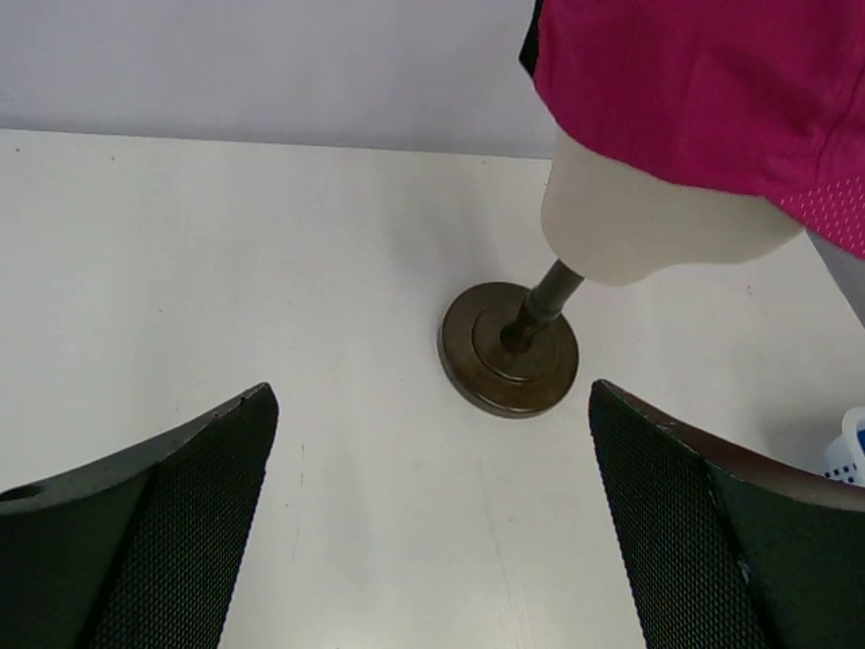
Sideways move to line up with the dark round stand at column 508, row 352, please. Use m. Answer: right 0.086 m
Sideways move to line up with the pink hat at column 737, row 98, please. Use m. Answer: right 0.126 m
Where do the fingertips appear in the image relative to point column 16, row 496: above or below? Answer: above
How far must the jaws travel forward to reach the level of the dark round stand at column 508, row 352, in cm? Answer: 23.6 cm
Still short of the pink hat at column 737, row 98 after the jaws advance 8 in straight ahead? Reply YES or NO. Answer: NO
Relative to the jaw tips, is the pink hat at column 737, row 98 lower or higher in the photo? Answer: higher
